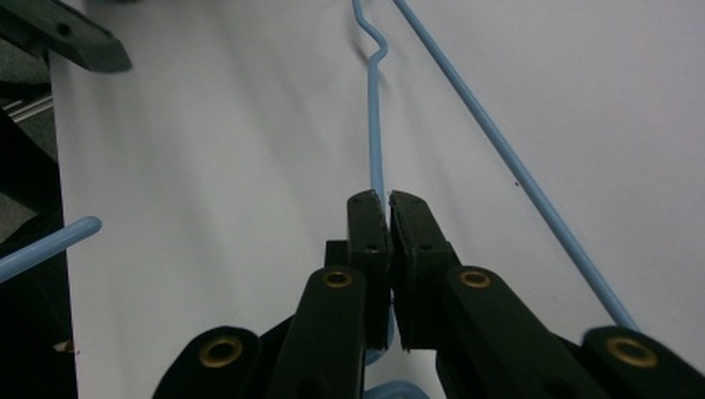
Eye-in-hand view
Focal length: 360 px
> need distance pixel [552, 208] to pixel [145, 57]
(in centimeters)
About 24.7 cm
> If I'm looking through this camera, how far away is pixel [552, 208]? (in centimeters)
About 15.4 cm
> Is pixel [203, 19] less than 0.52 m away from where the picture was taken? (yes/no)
Yes
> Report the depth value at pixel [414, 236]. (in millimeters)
About 81 mm
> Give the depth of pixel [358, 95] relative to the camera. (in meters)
About 0.193 m
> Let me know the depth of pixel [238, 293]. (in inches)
About 6.2 in
